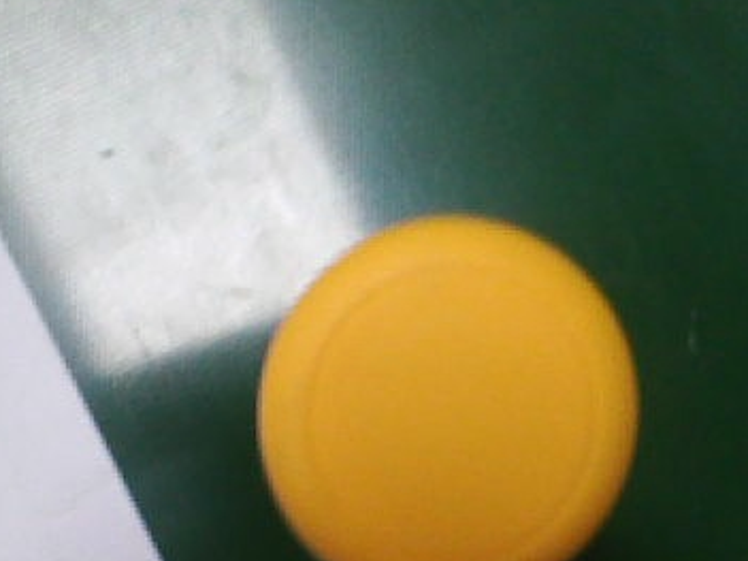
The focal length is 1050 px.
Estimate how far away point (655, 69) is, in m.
0.178
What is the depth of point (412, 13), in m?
0.178
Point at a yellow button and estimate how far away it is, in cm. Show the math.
Pixel: (450, 391)
Edge pixels: (314, 550), (586, 277)
Span in pixels = sqrt((586 - 314)**2 + (550 - 277)**2) = 385 px
Actual span ~ 3.9 cm
Distance from the camera = focal length * actual span / span in pixels = 1050 * 3.9 / 385 = 10.6 cm
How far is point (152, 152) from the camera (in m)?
0.179
